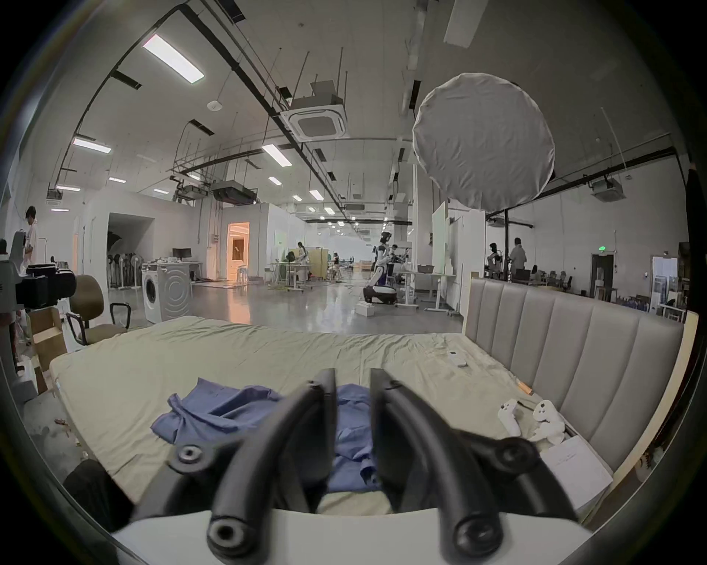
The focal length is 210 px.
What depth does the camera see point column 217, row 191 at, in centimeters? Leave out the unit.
577.5
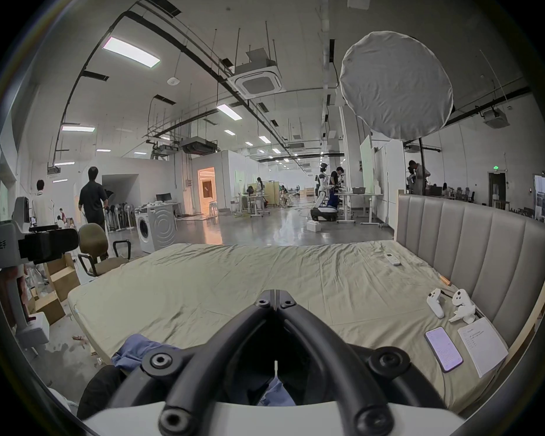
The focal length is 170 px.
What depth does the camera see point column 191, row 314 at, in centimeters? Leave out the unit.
49.6
